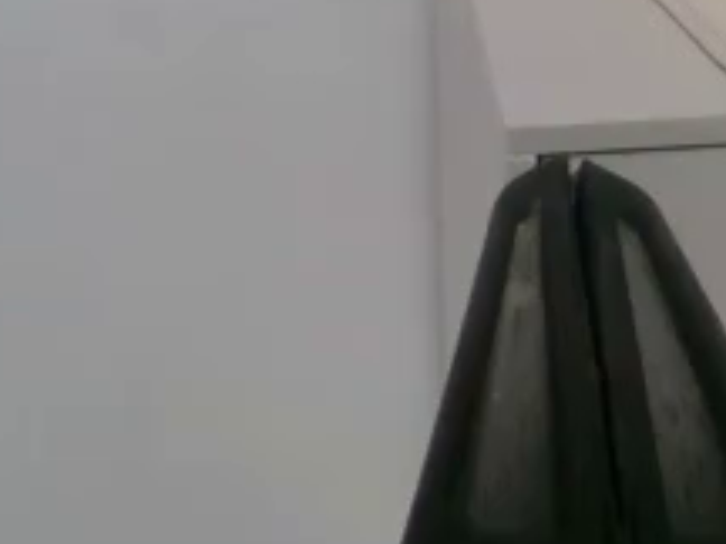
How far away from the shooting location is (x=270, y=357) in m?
0.701

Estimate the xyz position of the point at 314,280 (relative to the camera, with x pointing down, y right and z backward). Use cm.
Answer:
(0.4, -2.9, -66.5)

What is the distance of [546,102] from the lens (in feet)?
0.965

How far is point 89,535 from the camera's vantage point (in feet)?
2.603

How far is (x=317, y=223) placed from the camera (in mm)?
642

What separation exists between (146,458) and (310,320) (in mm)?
161

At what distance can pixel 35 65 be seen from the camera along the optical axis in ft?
1.912

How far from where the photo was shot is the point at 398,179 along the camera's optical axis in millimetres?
626

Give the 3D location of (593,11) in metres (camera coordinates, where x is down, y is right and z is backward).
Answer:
(-0.083, 0.072, -0.337)

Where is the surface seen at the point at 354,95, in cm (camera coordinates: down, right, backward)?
(-9.7, -0.4, -59.5)

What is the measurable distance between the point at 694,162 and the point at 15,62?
15.71 inches

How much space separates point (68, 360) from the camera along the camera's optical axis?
27.47 inches

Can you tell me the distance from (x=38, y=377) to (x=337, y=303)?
19.3 cm

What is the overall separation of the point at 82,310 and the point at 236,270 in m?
0.097

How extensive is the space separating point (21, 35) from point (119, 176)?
92mm

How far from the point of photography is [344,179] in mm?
625

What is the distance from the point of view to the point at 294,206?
635 millimetres
